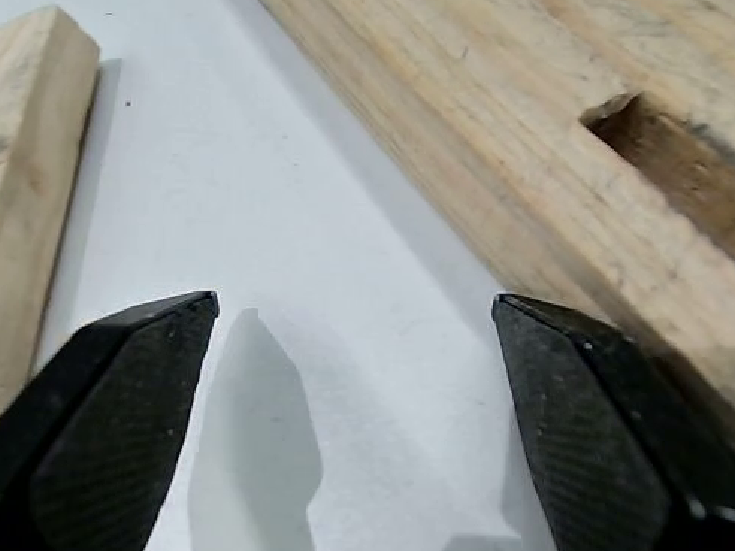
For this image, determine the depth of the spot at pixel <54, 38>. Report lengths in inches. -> 5.7in
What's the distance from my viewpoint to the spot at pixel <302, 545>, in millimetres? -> 90mm
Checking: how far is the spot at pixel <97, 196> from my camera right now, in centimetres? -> 13.5cm
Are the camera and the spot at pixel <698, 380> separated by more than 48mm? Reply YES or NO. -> YES
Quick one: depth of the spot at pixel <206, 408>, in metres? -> 0.105m
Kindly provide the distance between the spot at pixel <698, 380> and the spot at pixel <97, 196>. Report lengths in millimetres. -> 150mm
